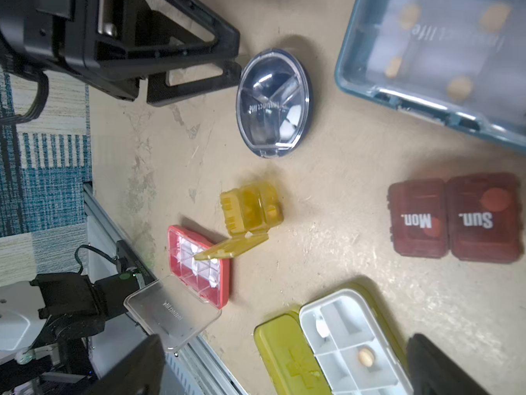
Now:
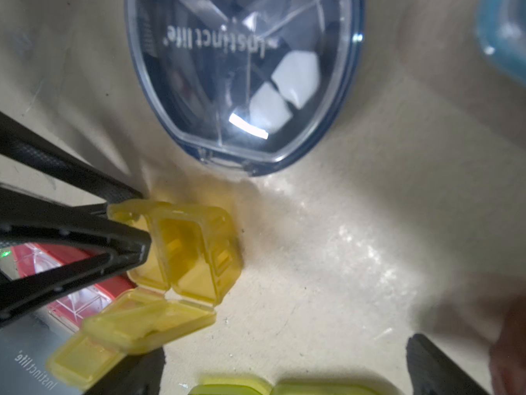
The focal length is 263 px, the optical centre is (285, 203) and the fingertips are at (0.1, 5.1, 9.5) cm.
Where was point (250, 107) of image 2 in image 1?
[279, 129]
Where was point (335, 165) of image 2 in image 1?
[318, 149]
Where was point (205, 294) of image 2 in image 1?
[262, 227]
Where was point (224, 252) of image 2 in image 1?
[272, 205]
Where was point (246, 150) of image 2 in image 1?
[278, 145]
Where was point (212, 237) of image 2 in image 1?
[266, 195]
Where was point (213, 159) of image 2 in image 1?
[266, 154]
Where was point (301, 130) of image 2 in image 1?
[296, 131]
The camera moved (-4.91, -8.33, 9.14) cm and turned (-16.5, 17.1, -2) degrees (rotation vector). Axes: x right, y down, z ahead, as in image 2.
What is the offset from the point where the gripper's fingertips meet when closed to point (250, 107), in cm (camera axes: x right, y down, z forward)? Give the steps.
Same point in image 1: (279, 129)
Lens distortion: small, but non-square pixels can throw off triangulation
Estimated depth ~ 8.1 cm
Right of the camera ~ -1.1 cm
Down from the camera ~ -2.8 cm
Offset = (right, down, depth) - fingertips = (-1.1, -2.8, 8.1) - (0.1, 5.1, 9.5) = (-1.2, -7.9, -1.4) cm
Is that point where the fingertips would close? no
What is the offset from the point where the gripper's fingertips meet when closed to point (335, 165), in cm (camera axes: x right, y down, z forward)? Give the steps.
Same point in image 1: (318, 149)
Lens distortion: small
Corrected for the turn = (318, 149) rotated by (16.5, -17.1, 2) degrees = (241, 61)
Parallax in y = 61 - 165 = -104 px
Pixels from centre = 61 - 203 = -142 px
Depth = (focal length * move down - pixels from centre * move ahead) / parallax = (263 * (-8.33) - (-142) * 9.14) / (-104) = (-2190.79 - (-1297.88)) / (-104) = -892.91 / (-104) = 8.6 cm
Right of the camera = (x - centre x) * depth / focal length = (335 - 285) * 8.6 / 263 = 1.6 cm
Down from the camera = (y - centre y) * depth / focal length = (165 - 203) * 8.6 / 263 = -1.2 cm
Offset = (right, down, depth) - fingertips = (1.6, -1.2, 8.6) - (0.1, 5.1, 9.5) = (1.5, -6.3, -0.9) cm
Is that point where the fingertips would close? no
